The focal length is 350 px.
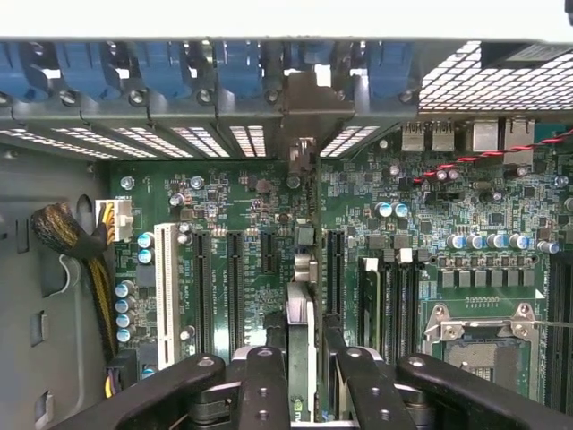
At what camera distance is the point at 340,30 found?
6.6 cm

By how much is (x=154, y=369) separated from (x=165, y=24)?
20.4 cm

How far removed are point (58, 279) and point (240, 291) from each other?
9.6cm

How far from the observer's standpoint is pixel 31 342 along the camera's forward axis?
0.153 m

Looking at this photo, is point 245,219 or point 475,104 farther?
point 245,219

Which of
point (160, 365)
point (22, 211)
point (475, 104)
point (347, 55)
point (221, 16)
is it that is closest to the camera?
point (221, 16)

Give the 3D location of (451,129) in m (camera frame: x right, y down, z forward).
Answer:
(0.095, -0.052, 0.201)

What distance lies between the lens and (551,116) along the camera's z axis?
7.37 inches

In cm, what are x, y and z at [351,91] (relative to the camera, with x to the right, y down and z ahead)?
(2.0, -3.9, 10.7)

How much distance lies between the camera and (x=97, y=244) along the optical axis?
160mm

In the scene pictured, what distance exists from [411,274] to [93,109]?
187 mm

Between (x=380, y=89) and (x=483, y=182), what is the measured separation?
0.153m

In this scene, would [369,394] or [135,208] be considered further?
[135,208]

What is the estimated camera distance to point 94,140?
141mm

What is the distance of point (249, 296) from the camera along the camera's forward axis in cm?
21.7

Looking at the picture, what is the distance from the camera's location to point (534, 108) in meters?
0.178

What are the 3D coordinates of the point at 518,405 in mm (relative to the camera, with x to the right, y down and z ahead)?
(53, 42, 79)

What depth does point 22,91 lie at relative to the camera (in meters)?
0.096

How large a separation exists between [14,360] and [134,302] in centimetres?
7.4

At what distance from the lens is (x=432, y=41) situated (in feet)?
0.223

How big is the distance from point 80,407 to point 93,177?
127 millimetres

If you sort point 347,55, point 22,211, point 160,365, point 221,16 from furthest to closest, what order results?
point 160,365
point 22,211
point 347,55
point 221,16

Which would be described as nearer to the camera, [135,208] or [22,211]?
[22,211]
